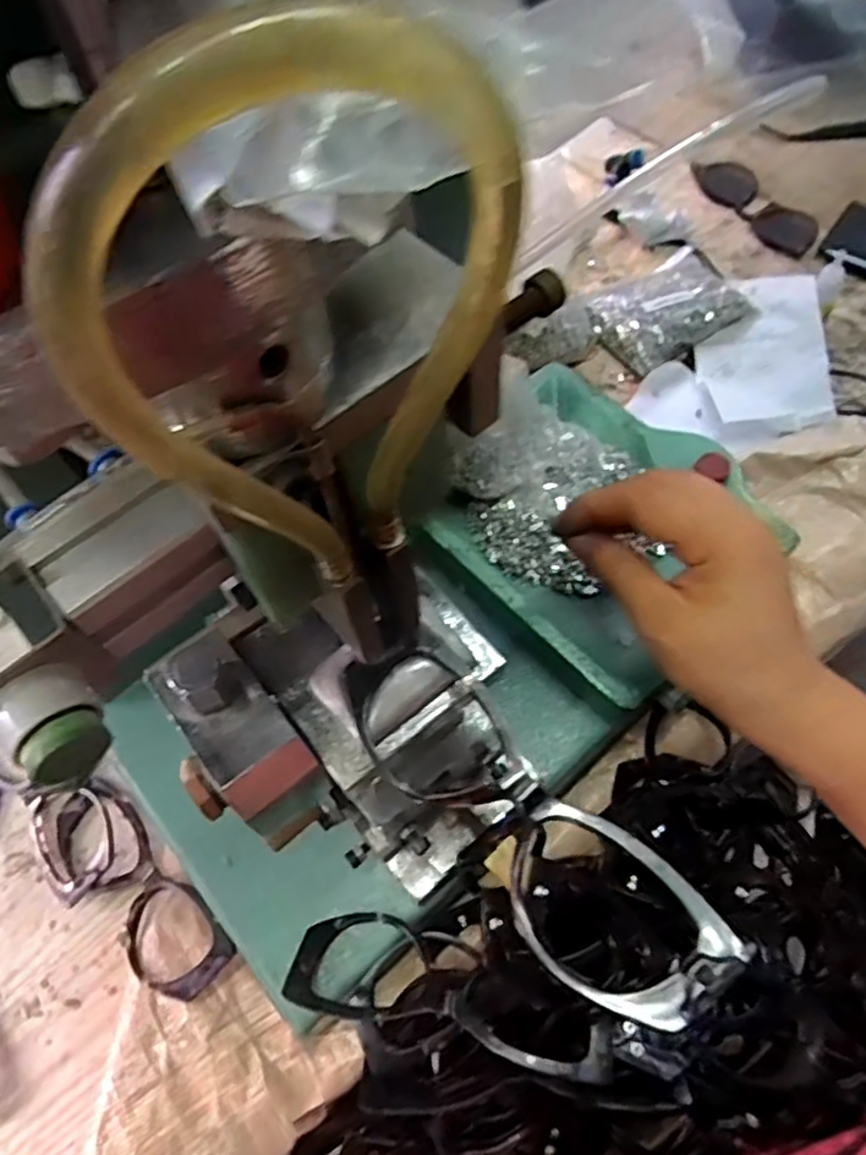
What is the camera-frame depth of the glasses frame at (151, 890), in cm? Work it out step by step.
Edges: (66, 799), (208, 989)
Actual size across the view ≈ 13.1 cm
Size in pixels = √((208 - 66)² + (989 - 799)²) = 237 px
Focal length ≈ 730 px
Distance from the camera = focal length × actual size / size in pixels = 730 × 13.1 / 237 = 40.4 cm
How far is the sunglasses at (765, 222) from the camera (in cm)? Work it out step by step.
Edges: (692, 163), (809, 250)
Actual size across the view ≈ 17.0 cm
Size in pixels = √((809 - 692)² + (250 - 163)²) = 146 px
Distance from the camera = focal length × actual size / size in pixels = 730 × 17.0 / 146 = 85.0 cm
